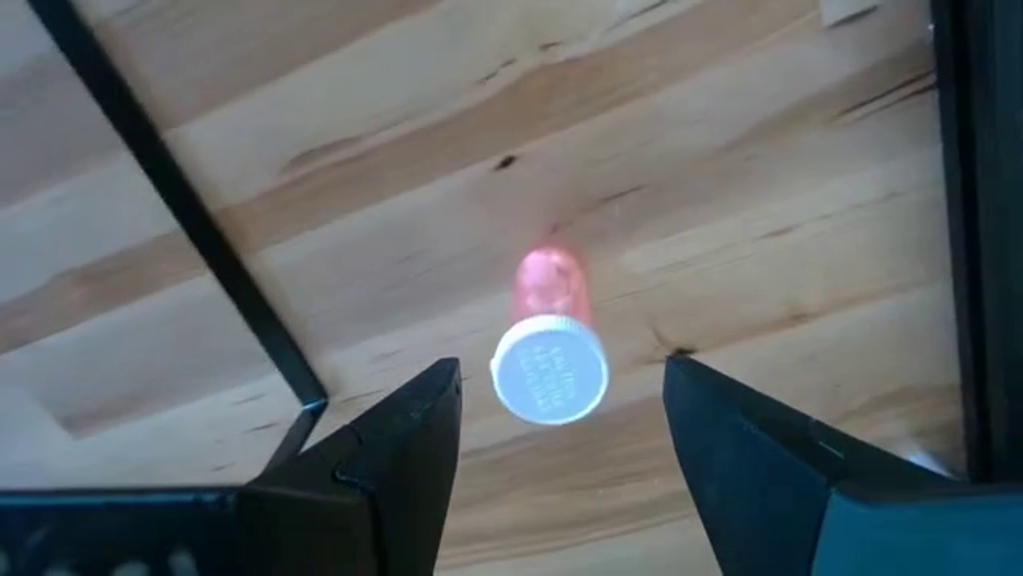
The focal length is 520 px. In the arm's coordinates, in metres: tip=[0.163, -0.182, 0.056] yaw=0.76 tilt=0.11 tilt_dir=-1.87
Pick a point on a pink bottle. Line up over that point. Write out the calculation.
Pink bottle: at (547, 352)
Spot straight below the gripper: (572, 359)
Gap right in the picture ≈ -0.005 m
Gap up in the picture ≈ 0.002 m
Picture right, in the arm's axes = (cos(yaw), sin(yaw)) = (cos(0.76), sin(0.76)) = (0.725, 0.689)
Picture up, in the arm's axes = (-sin(yaw), cos(yaw)) = (-0.689, 0.725)
Move = gap right · picture right + gap up · picture up = -0.005 · (0.725, 0.689) + 0.002 · (-0.689, 0.725) = (-0.005, -0.002) m
Target = tip + move = (0.163, -0.182) + (-0.005, -0.002) = (0.158, -0.184) m
Distance to move = √((-0.005)² + (-0.002)²) = 0.005 m
Lined up before the move (within 0.02 m)? 0.005 < 0.02, so yes
